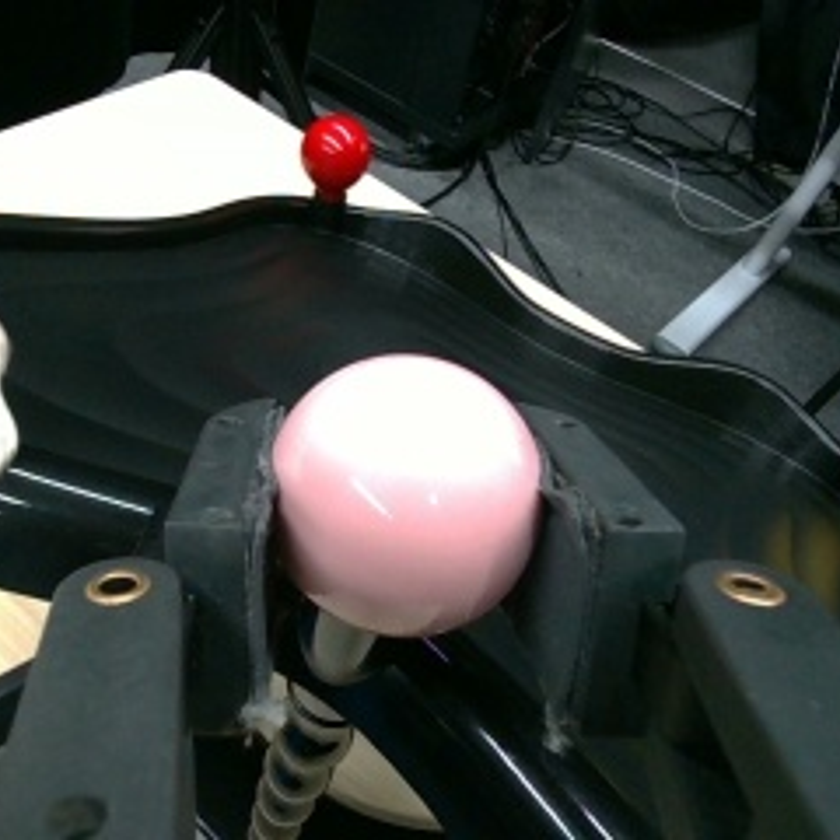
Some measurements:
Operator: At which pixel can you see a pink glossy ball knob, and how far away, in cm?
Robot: (407, 488), 8 centimeters
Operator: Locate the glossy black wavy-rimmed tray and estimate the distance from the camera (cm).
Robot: (162, 330), 23 centimeters
